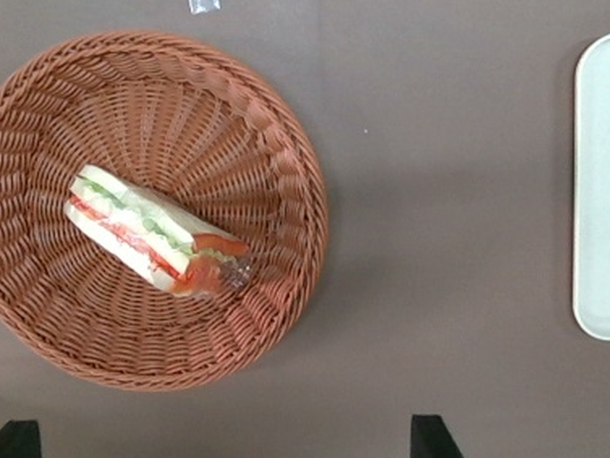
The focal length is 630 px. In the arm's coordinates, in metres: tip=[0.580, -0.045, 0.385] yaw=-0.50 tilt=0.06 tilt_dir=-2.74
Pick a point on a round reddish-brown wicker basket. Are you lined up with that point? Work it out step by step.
Round reddish-brown wicker basket: at (169, 114)
Where the gripper would land: (266, 167)
Gap right in the image ≈ -0.081 m
Gap up in the image ≈ 0.046 m
Image right, in the arm's axes = (cos(yaw), sin(yaw)) = (cos(-0.50), sin(-0.50)) = (0.878, -0.479)
Image up, in the arm's axes = (-sin(yaw), cos(yaw)) = (0.479, 0.878)
Move = gap right * image right + gap up * image up = -0.081 * (0.878, -0.479) + 0.046 * (0.479, 0.878) = (-0.049, 0.079) m
Target = tip + move = (0.580, -0.045) + (-0.049, 0.079) = (0.531, 0.034) m
Length of the move = sqrt((-0.049)^2 + 0.079^2) = 0.093 m
Lined up (within 0.02 m)? 0.093 >= 0.02, so no
